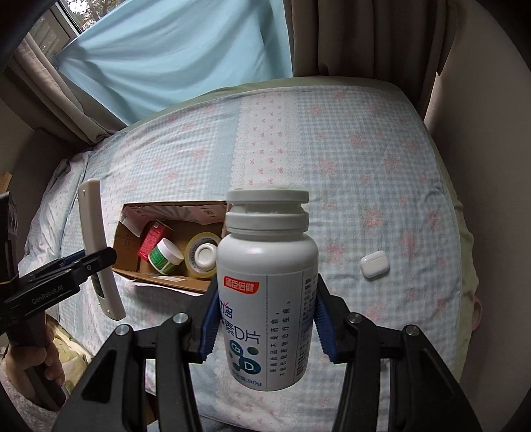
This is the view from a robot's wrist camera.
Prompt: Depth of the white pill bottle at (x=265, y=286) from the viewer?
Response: Approximately 81 mm

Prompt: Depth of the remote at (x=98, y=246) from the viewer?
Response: Approximately 153 mm

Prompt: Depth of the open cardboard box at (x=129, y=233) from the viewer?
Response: Approximately 413 mm

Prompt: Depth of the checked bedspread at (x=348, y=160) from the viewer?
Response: Approximately 441 mm

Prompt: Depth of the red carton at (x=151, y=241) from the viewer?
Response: Approximately 404 mm

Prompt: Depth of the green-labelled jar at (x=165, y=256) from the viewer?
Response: Approximately 363 mm

